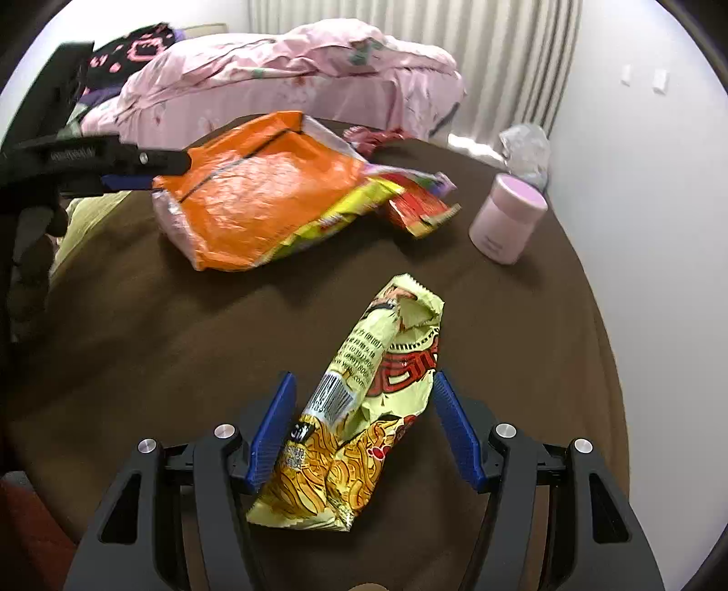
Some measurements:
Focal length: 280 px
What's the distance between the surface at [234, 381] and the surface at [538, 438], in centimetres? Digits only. 17.8
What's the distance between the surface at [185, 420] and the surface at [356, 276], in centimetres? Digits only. 13.9
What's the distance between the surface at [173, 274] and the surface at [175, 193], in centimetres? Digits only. 5.8
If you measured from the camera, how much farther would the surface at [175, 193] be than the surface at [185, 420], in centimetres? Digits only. 4.1
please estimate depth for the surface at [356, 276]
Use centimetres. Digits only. 19.0
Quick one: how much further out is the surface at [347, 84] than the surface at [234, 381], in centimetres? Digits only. 27.4
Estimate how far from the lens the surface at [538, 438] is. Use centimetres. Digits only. 13.4
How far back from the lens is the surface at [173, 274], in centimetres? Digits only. 16.6
